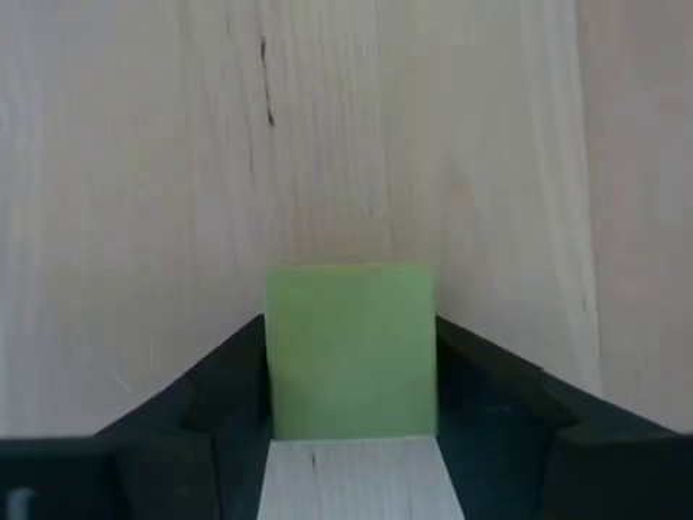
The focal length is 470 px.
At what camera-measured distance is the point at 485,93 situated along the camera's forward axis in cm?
10.8

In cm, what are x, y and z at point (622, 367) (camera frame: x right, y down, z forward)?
(6.1, 2.4, 10.8)

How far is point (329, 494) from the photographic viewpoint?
0.10 m

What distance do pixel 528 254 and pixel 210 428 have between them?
79mm

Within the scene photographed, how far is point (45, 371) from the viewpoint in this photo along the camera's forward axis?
103 mm

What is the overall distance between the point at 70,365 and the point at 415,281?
81mm

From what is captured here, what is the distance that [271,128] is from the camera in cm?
10.6

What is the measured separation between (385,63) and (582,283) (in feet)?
0.22

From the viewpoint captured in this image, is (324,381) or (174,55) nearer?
(324,381)

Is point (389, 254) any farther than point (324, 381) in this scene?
Yes

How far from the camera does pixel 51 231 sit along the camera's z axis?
4.08 inches

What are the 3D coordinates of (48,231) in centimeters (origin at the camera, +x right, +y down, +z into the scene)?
(-6.9, -0.7, 10.4)

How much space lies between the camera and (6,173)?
10.3cm

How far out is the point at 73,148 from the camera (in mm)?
104

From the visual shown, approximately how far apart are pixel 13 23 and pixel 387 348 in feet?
0.37

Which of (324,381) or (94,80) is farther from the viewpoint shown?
(94,80)

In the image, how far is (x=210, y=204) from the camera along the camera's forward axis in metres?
0.10

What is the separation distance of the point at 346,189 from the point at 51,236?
6.9cm

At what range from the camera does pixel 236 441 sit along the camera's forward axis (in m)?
0.07

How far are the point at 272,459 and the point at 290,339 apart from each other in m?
0.04

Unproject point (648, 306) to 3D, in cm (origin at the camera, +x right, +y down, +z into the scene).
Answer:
(6.7, 1.0, 10.8)
